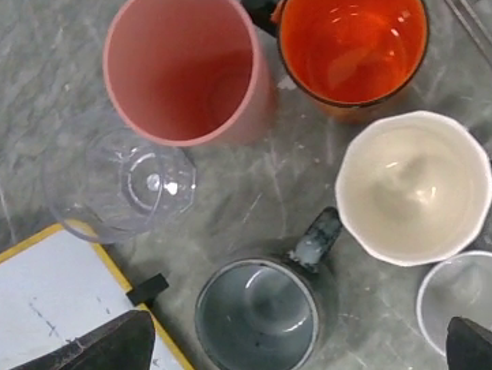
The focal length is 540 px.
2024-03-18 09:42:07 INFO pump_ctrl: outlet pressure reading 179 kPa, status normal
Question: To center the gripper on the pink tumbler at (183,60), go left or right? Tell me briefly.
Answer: The pink tumbler at (183,60) lies to the gripper's left.

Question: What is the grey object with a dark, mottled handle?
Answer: A mug

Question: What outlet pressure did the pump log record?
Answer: The log recorded an outlet pressure of 179 kPa.

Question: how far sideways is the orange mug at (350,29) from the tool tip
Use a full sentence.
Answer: The side-to-side move that centers the gripper on the orange mug at (350,29) is 1.2 inches to the right.

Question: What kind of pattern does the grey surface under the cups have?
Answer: Marbled, with pale streaks

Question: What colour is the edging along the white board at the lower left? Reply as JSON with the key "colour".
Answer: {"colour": "yellow"}

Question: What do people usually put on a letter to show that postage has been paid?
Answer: A postage stamp

